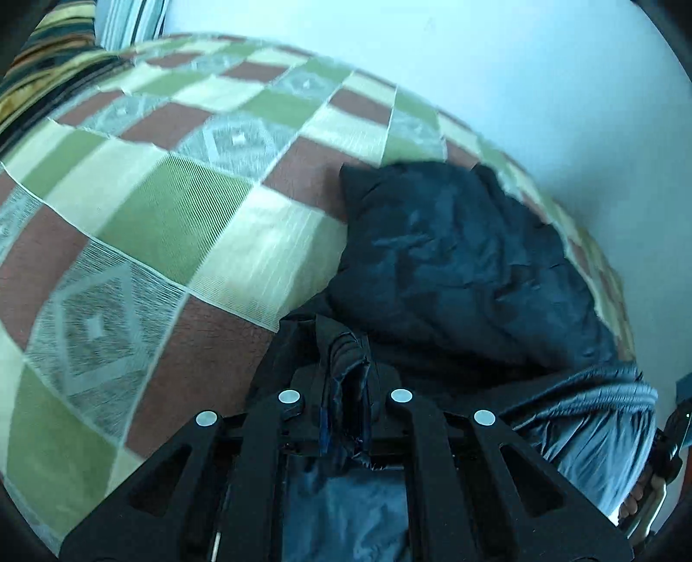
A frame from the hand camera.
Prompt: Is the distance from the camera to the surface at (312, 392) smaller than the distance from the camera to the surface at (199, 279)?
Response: Yes

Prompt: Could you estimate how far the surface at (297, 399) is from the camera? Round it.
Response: 7 centimetres

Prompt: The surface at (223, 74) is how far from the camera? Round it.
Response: 28 centimetres

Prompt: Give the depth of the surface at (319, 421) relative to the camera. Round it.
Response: 7 centimetres

